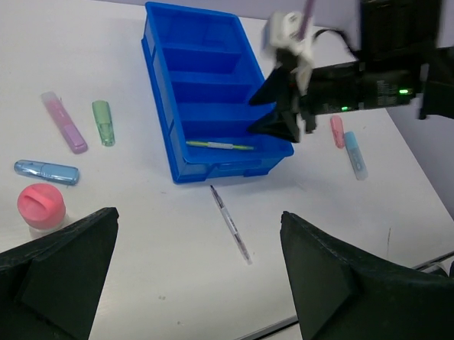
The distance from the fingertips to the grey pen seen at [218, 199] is 36.4 cm.
